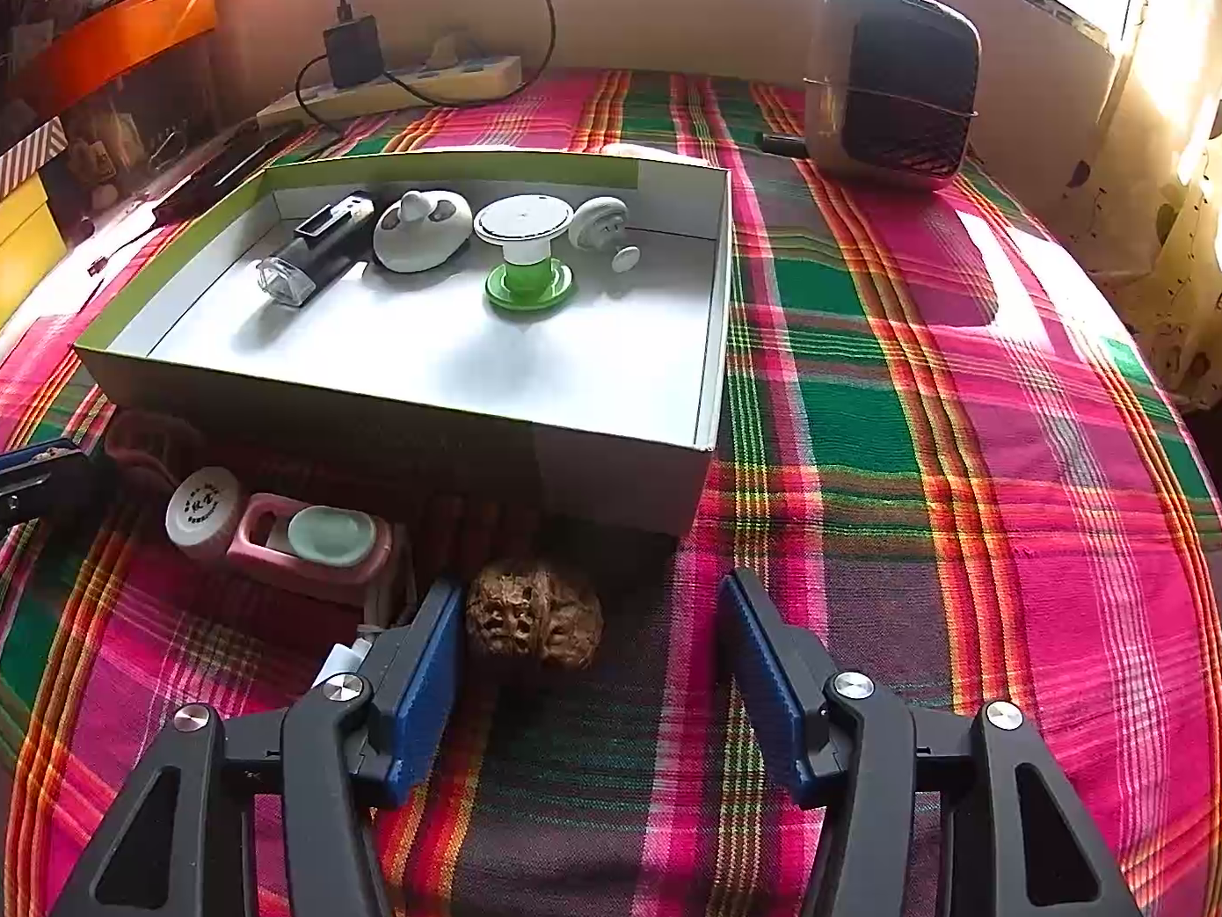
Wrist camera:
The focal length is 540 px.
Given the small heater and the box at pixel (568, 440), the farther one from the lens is the small heater.
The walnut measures 29 mm across.
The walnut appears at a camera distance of 105 mm.
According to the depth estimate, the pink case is 110 mm from the camera.
